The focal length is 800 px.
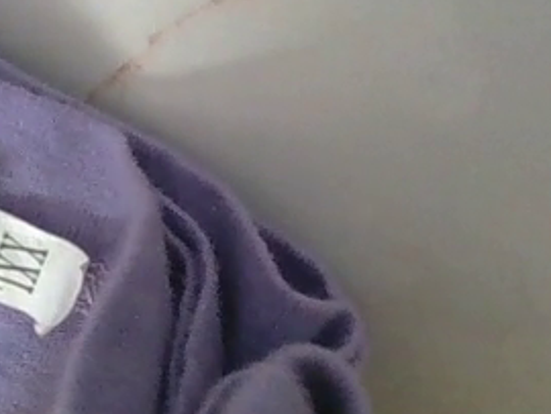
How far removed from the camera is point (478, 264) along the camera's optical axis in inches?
3.20

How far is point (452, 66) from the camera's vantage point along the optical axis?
76 mm

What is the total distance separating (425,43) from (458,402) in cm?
3.8

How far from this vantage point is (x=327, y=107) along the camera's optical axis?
0.08m

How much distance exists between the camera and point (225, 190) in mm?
81

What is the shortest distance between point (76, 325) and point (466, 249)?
0.04m

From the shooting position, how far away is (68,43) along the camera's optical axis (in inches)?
3.48

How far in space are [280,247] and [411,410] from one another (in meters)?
0.02

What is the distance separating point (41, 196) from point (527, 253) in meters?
0.05

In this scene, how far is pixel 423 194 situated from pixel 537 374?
2.2cm

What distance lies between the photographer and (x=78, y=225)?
81mm

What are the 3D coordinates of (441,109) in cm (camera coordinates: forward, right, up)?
(7.8, 1.6, 0.9)

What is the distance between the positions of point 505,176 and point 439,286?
0.044 ft

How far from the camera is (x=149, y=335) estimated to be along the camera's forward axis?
7.5cm

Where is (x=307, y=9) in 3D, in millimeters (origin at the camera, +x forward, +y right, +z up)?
(79, 3, 19)

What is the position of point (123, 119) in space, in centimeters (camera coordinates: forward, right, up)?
(8.9, -1.7, 1.0)

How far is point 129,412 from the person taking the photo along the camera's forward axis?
7.1cm

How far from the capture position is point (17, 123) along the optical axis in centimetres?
8.0
